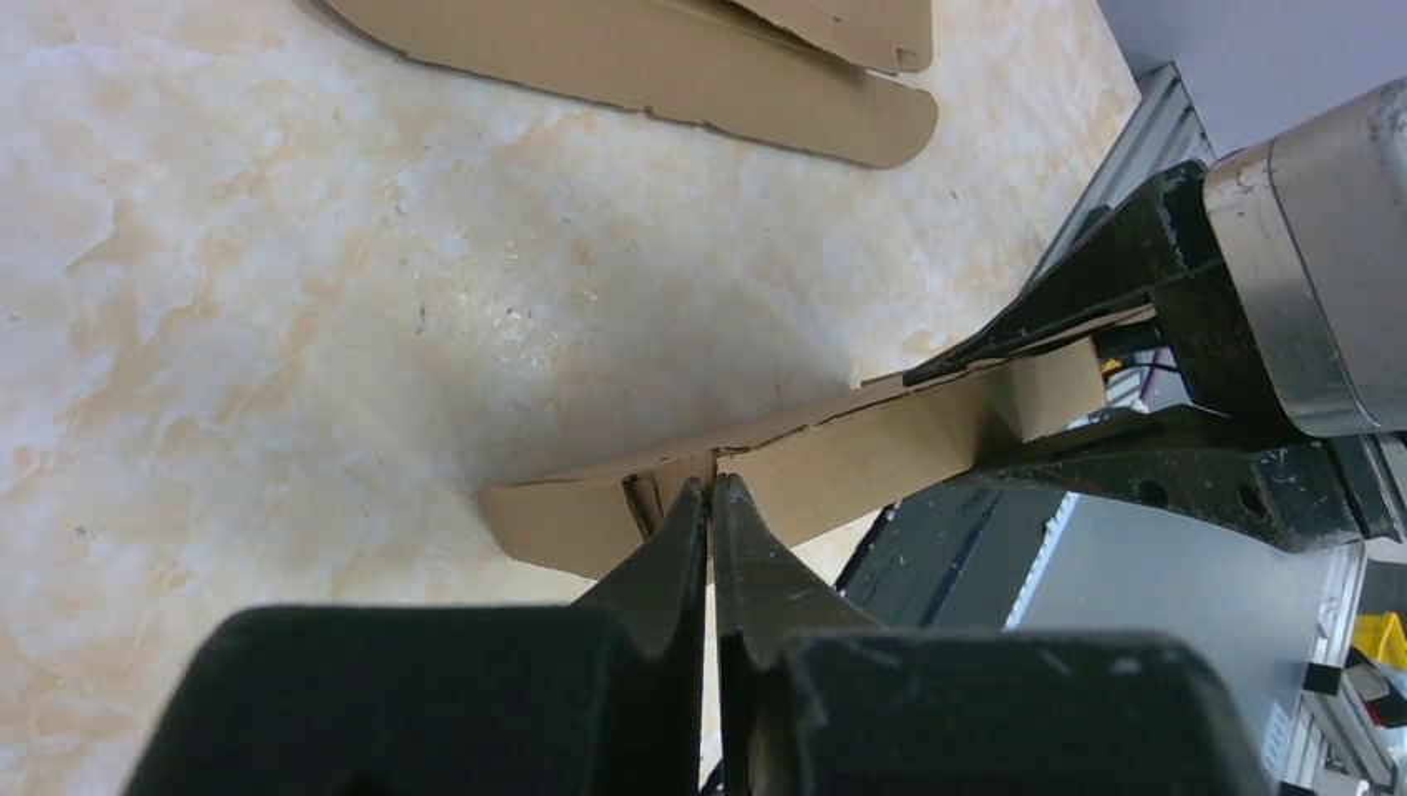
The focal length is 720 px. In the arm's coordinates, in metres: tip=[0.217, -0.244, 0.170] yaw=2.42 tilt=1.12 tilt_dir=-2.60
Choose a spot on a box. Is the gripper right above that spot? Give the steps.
Box: pixel (863, 458)
Spot straight below the gripper: (502, 500)
Offset right in the image ≈ 0.062 m
Offset up in the image ≈ 0.011 m
Image right, in the arm's axes = (cos(yaw), sin(yaw)) = (cos(2.42), sin(2.42)) = (-0.751, 0.661)
Image up, in the arm's axes = (-sin(yaw), cos(yaw)) = (-0.661, -0.751)
Move = offset right × image right + offset up × image up = 0.062 × (-0.751, 0.661) + 0.011 × (-0.661, -0.751) = (-0.054, 0.033) m
New position = tip + move = (0.217, -0.244) + (-0.054, 0.033) = (0.163, -0.211) m
Length of the move = √((-0.054)² + 0.033²) = 0.063 m
Lined up (within 0.02 m)? 0.063 ≥ 0.02, so no
